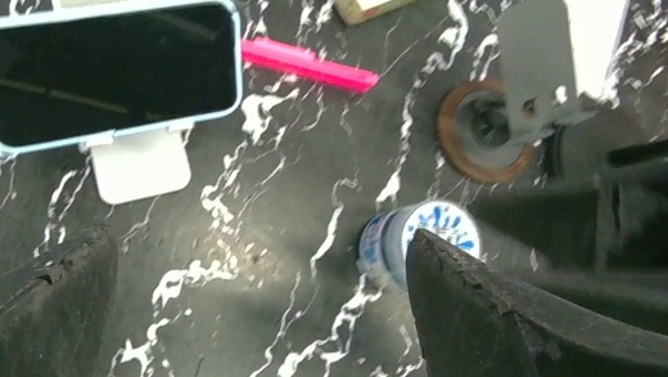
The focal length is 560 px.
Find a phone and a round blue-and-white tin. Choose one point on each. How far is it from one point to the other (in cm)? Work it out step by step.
Phone: at (121, 68), depth ≈ 32.0 cm
Round blue-and-white tin: at (439, 216), depth ≈ 38.6 cm
Offset in the image plane ≈ 22.3 cm
Depth offset = 38.6 - 32.0 = 6.6 cm
Straight-line distance = sqrt(offset in the image plane^2 + depth offset^2) = sqrt(22.3^2 + 6.6^2) = 23.3 cm
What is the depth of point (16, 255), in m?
0.382
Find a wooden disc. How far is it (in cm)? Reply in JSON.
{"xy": [492, 175], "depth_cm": 47.7}
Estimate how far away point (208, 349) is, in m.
0.400
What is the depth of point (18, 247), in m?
0.384
